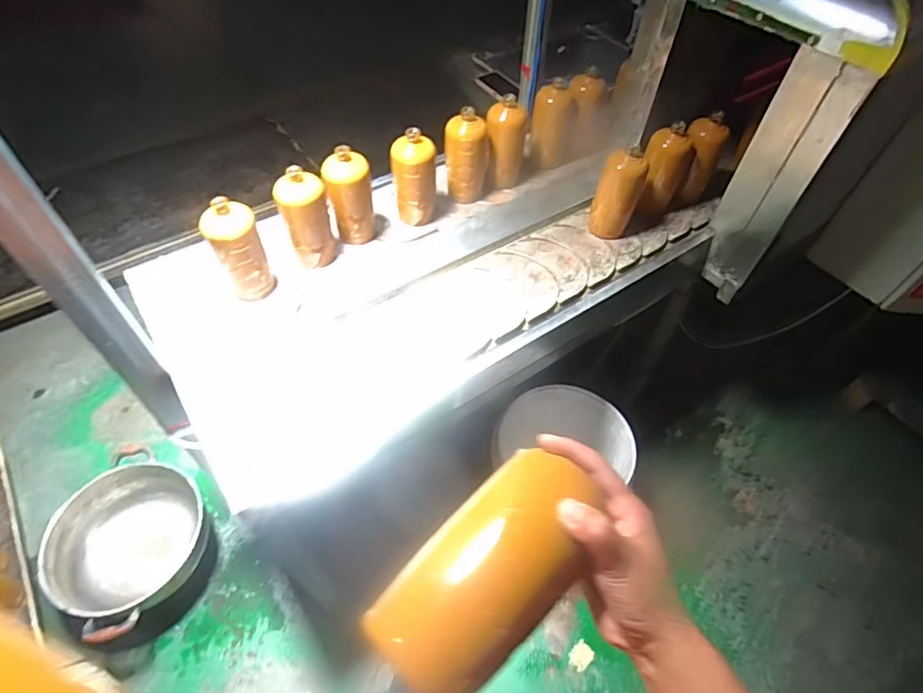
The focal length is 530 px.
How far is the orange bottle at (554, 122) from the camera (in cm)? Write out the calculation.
Edges: (557, 76), (547, 169)
Physical span: about 21.3 cm
Apparent span = sqrt((557 - 547)^2 + (169 - 76)^2) = 94 px
Distance from the camera = focal length * physical span / apparent span = 530 * 21.3 / 94 = 120.1 cm
